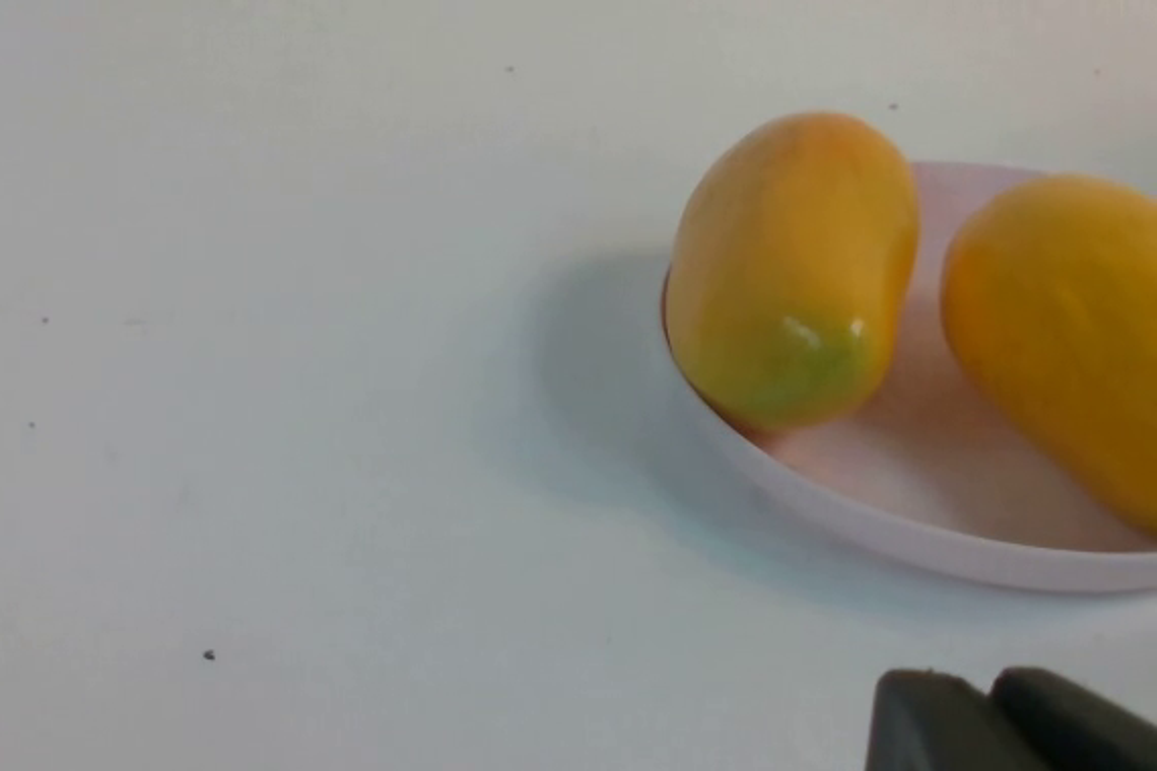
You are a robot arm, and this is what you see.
Operator: How wide does the mango @ [798, 228] measure?
Robot: I'd estimate 5.9 cm.
Operator: camera to the pink plate distance pls
Robot: Looks like 31.8 cm.
